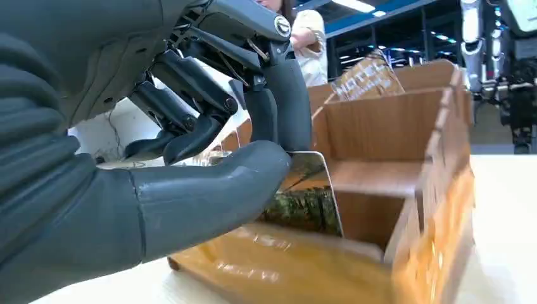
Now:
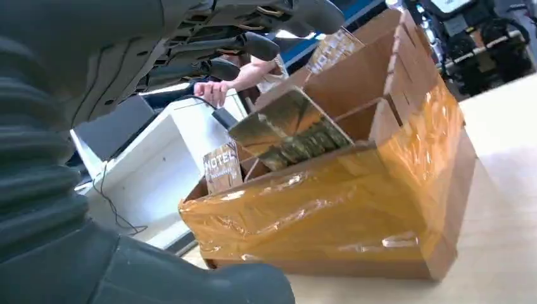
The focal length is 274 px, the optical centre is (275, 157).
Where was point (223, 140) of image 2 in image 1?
hidden
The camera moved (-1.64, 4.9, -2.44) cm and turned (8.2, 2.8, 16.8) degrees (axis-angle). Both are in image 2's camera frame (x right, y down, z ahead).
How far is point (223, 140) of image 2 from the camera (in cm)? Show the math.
In image 1: hidden, so can't triangulate
Depth by eye ≈ 61.6 cm
